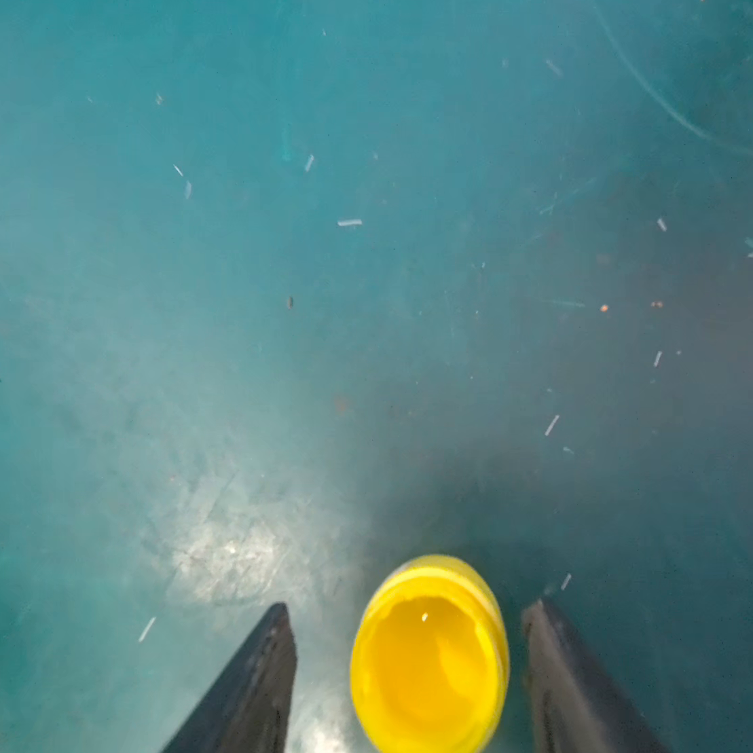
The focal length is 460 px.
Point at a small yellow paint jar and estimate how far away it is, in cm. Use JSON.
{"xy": [425, 613], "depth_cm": 9.1}
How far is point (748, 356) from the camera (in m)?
0.120
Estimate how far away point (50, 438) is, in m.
0.144
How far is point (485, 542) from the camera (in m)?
0.119
